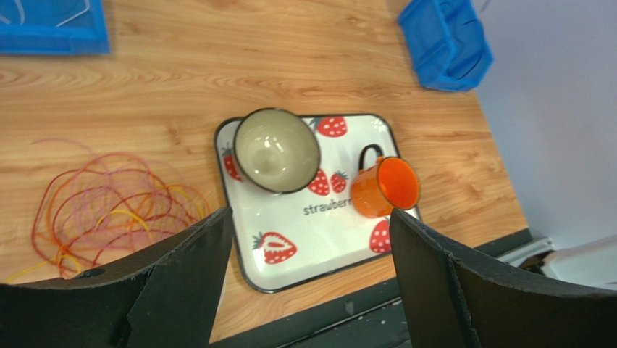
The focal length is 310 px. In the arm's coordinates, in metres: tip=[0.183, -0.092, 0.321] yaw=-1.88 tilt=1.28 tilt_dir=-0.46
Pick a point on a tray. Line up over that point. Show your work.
Tray: at (305, 237)
Going straight down, the gripper lands at: (206, 267)
Offset right in the picture ≈ 0.141 m
Offset up in the picture ≈ 0.054 m
Picture right, in the arm's axes = (cos(yaw), sin(yaw)) = (cos(-1.88), sin(-1.88)) = (-0.304, -0.953)
Picture up, in the arm's axes = (-sin(yaw), cos(yaw)) = (0.953, -0.304)
Move = offset right × picture right + offset up × picture up = 0.141 × (-0.304, -0.953) + 0.054 × (0.953, -0.304) = (0.009, -0.151) m
Goal = tip + move = (0.183, -0.092) + (0.009, -0.151) = (0.192, -0.243) m
Length of the move = √(0.009² + (-0.151)²) = 0.151 m
Lined up to begin with (within 0.02 m)? 0.151 ≥ 0.02, so no
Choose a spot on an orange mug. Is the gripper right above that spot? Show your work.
Orange mug: at (371, 202)
Going straight down, the gripper lands at: (206, 267)
Offset right in the picture ≈ 0.234 m
Offset up in the picture ≈ 0.109 m
Picture right, in the arm's axes = (cos(yaw), sin(yaw)) = (cos(-1.88), sin(-1.88)) = (-0.304, -0.953)
Picture up, in the arm's axes = (-sin(yaw), cos(yaw)) = (0.953, -0.304)
Move = offset right × picture right + offset up × picture up = 0.234 × (-0.304, -0.953) + 0.109 × (0.953, -0.304) = (0.033, -0.256) m
Goal = tip + move = (0.183, -0.092) + (0.033, -0.256) = (0.216, -0.348) m
Length of the move = √(0.033² + (-0.256)²) = 0.258 m
Lined up (within 0.02 m)? 0.258 ≥ 0.02, so no
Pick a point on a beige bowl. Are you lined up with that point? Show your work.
Beige bowl: at (277, 154)
Going straight down, the gripper lands at: (206, 267)
Offset right in the picture ≈ 0.082 m
Offset up in the picture ≈ 0.176 m
Picture right, in the arm's axes = (cos(yaw), sin(yaw)) = (cos(-1.88), sin(-1.88)) = (-0.304, -0.953)
Picture up, in the arm's axes = (-sin(yaw), cos(yaw)) = (0.953, -0.304)
Move = offset right × picture right + offset up × picture up = 0.082 × (-0.304, -0.953) + 0.176 × (0.953, -0.304) = (0.143, -0.132) m
Goal = tip + move = (0.183, -0.092) + (0.143, -0.132) = (0.326, -0.224) m
Length of the move = √(0.143² + (-0.132)²) = 0.195 m
Lined up (within 0.02 m)? 0.195 ≥ 0.02, so no
